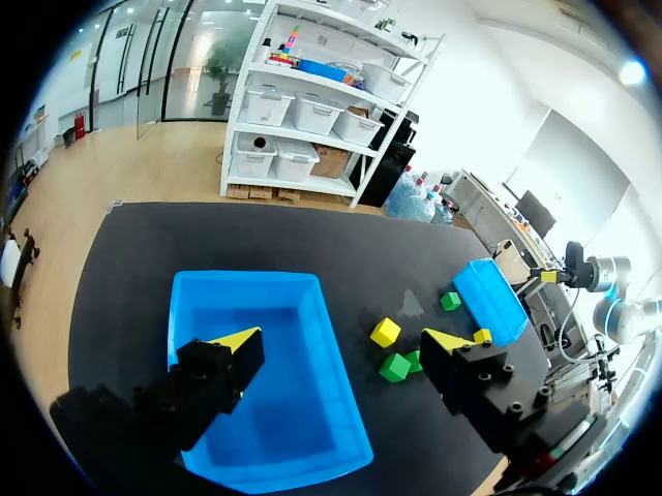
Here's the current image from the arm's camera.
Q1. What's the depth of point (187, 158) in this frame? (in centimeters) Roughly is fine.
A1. approximately 148 centimeters

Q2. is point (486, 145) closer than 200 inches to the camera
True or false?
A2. true

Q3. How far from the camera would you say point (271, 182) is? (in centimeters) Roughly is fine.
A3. approximately 147 centimeters

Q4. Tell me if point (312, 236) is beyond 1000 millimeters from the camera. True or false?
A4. false

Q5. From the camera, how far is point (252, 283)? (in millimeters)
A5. approximately 232 millimeters

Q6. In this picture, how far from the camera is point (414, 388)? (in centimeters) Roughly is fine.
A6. approximately 28 centimeters

